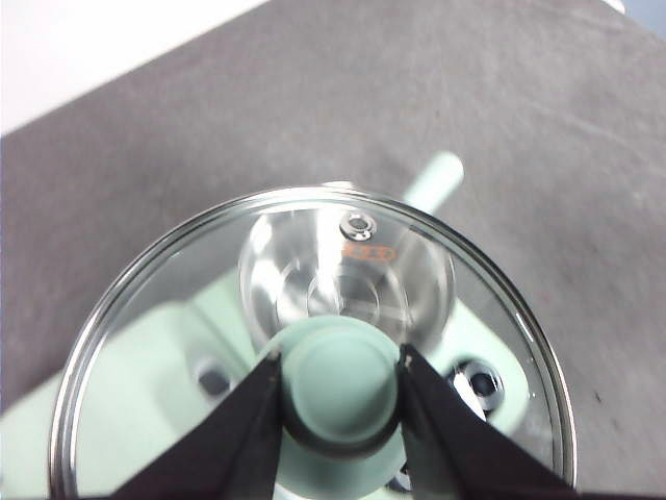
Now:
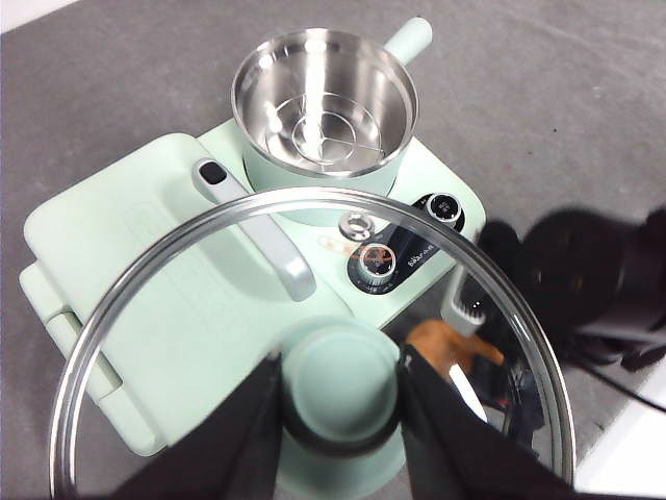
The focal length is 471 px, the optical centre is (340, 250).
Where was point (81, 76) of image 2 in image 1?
[64, 202]
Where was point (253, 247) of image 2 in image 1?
hidden
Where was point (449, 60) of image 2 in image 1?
[473, 167]
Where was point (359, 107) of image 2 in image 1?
[383, 269]
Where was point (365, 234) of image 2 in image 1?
hidden
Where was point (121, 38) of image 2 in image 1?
[109, 152]
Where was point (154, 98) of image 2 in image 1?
[147, 227]
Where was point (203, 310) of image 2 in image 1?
out of view
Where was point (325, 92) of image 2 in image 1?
[343, 251]
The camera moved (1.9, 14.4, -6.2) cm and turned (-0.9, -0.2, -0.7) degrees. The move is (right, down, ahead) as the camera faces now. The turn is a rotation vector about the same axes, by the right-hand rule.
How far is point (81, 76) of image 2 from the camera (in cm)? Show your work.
Same point in image 1: (64, 202)
Lens distortion: small
Without the rotation = (64, 202) rotated by (0.9, 0.2, 0.7) degrees = (66, 191)
Shift in y = 191 - 76 = 115 px
Pixels from centre = 191 - 250 = -59 px
Depth = (focal length * move down - pixels from centre * move ahead) / shift = (471 * 14.4 - (-59) * (-6.2)) / 115 = (6782.4 - 365.8) / 115 = 6416.6 / 115 = 55.8 cm
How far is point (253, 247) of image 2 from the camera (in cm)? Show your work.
Same point in image 1: hidden, so can't triangulate
Depth ≈ 39.2 cm
